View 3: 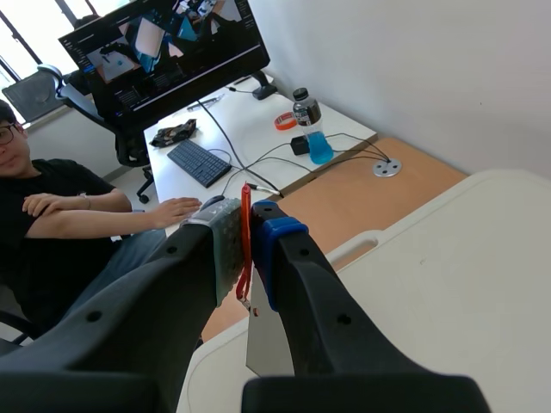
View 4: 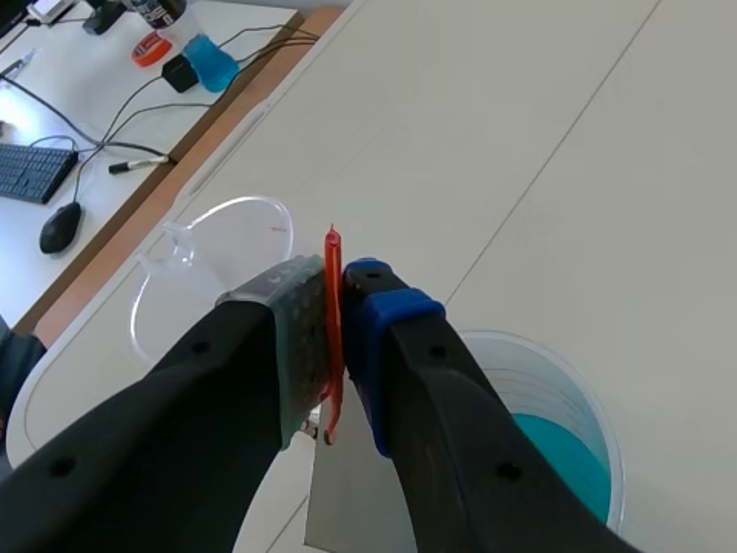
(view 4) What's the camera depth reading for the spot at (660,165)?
309 mm

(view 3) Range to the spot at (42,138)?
2819 mm

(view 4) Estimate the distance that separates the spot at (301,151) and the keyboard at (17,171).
993 mm

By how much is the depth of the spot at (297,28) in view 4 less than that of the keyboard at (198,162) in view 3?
219 mm

